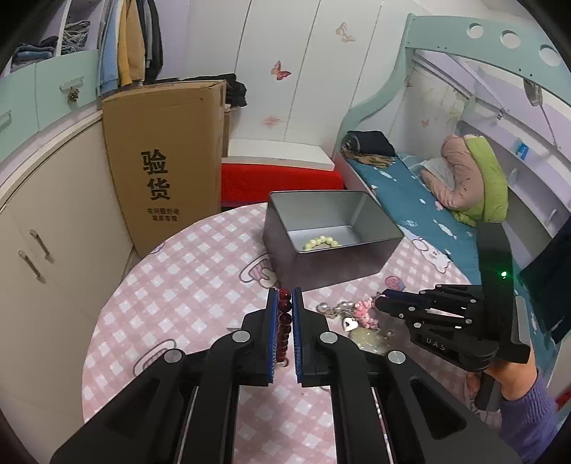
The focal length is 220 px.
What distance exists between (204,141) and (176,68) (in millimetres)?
796

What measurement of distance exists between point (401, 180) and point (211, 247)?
1.385 meters

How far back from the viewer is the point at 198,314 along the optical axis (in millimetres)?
198

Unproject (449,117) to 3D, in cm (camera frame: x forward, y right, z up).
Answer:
(132.7, 144.4, 108.1)

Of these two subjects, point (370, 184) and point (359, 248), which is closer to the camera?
point (359, 248)

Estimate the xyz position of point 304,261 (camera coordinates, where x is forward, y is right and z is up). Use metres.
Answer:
(0.197, 0.016, -0.020)

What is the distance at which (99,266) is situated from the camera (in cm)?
64.2

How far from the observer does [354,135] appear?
1.279 m

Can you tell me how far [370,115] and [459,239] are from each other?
103.9 cm

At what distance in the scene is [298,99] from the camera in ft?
4.043

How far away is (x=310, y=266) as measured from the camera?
20.7 centimetres

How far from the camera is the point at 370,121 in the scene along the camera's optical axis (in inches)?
54.06

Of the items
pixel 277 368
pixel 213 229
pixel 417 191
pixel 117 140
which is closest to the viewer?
pixel 277 368

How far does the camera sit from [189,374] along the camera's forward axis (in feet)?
0.205

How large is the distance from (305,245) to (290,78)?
1319 millimetres

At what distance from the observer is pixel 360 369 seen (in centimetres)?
6.1

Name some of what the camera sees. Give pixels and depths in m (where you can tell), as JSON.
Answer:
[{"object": "red bench", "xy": [278, 182], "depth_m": 1.263}, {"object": "tall cardboard box", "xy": [168, 161], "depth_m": 0.688}, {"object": "bed", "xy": [428, 200], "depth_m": 1.182}, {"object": "pale bead bracelet", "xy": [321, 241]}, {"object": "dark red bead bracelet", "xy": [284, 318]}, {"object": "pink checked cloth", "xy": [186, 293], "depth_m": 0.210}]

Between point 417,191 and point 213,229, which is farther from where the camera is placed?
point 417,191
